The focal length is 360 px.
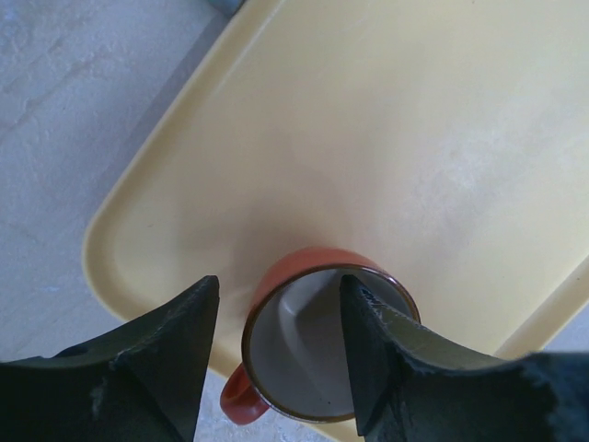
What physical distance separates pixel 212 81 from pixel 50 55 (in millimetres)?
65

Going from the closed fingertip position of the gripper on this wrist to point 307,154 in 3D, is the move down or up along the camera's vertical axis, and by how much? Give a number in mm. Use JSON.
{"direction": "up", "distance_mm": 56}

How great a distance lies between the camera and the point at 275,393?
13.0 cm

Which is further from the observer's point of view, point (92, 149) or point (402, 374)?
point (92, 149)

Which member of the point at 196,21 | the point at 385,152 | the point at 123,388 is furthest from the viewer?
the point at 385,152

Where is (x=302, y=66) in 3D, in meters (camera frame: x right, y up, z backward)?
(0.001, 0.067, -0.152)

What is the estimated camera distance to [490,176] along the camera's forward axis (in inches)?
6.92

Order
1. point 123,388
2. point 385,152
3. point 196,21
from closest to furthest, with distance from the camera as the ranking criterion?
point 123,388, point 196,21, point 385,152

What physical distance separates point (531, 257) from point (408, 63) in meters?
0.12

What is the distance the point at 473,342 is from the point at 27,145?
0.24 meters

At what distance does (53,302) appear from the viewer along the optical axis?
6.65 inches

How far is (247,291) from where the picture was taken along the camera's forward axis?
177 mm

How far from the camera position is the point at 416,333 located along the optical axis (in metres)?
0.09

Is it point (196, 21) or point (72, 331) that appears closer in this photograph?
point (196, 21)

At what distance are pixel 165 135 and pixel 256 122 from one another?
0.04 m

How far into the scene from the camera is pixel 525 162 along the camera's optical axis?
0.577ft

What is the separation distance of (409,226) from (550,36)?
10.6 centimetres

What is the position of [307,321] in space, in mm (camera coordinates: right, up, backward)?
(4, -43, -158)

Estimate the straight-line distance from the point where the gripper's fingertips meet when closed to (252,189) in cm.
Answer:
4.5

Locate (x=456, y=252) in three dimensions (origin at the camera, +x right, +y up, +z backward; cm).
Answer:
(8.2, -1.5, -18.5)

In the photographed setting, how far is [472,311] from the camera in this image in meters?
0.20

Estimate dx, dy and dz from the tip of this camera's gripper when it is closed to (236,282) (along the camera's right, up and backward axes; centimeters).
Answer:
(-2.2, -0.4, -2.7)

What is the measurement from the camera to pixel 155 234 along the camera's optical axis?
16.4cm

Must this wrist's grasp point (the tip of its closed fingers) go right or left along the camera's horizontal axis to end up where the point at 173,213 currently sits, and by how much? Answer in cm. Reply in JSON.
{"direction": "left", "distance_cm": 4.9}

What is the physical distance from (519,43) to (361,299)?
140 mm

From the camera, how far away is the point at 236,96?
152mm
